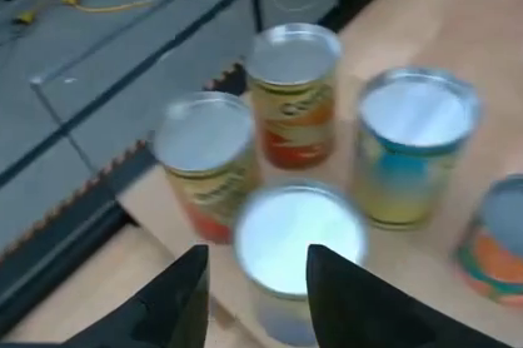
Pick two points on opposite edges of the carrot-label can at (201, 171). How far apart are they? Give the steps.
Real size ≈ 6.0 cm
Edges: (172, 186), (252, 145)
Apparent size = √((252 - 172)² + (186 - 145)²) = 90 px
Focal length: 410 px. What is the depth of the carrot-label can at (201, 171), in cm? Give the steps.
Depth = focal length × real size / apparent size = 410 × 6.0 / 90 = 27.3 cm
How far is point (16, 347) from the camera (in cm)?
3.6
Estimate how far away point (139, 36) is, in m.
2.210
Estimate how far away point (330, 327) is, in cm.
8.7
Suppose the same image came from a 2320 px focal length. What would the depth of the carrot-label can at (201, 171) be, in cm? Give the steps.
Depth = focal length × real size / apparent size = 2320 × 6.0 / 90 = 154.7 cm
